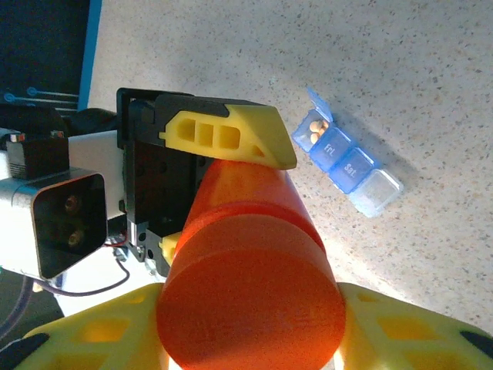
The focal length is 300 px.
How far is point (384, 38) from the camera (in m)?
0.27
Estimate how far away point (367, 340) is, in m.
0.06
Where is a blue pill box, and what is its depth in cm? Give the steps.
Location: (350, 162)
Edges: (306, 117), (387, 204)
Span in the image = √((387 − 306)² + (204 − 117)²) = 119 px
Real span ≈ 11.5 cm
Distance from the camera = focal length × real span / span in the image = 300 × 11.5 / 119 = 29.0 cm
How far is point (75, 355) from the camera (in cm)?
5.7
